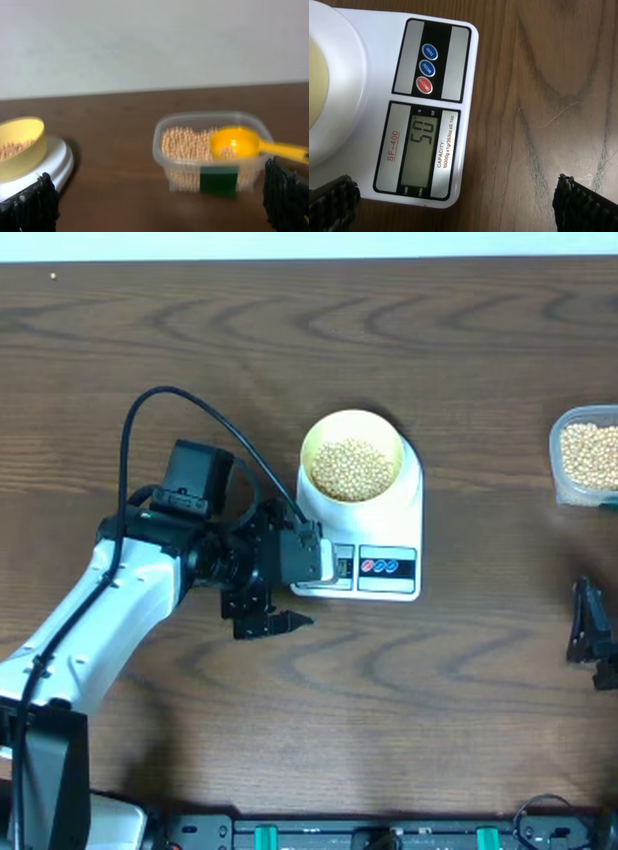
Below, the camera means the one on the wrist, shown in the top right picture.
1. Checking: how far is the spot at [319, 220] from my camera right now?
(A) 2 inches
(B) 3 inches
(C) 4 inches
(B)
2. Checking: how far is the spot at [339, 44] from my camera right now?
(A) 6 inches
(B) 3 inches
(C) 1 inch
(A)
3. Checking: how far is the spot at [442, 95] from my camera right now?
(A) 7 inches
(B) 26 inches
(C) 52 inches
(D) 13 inches
(A)
4. Checking: how far is the spot at [335, 34] from my camera right now?
(A) 6 inches
(B) 4 inches
(A)
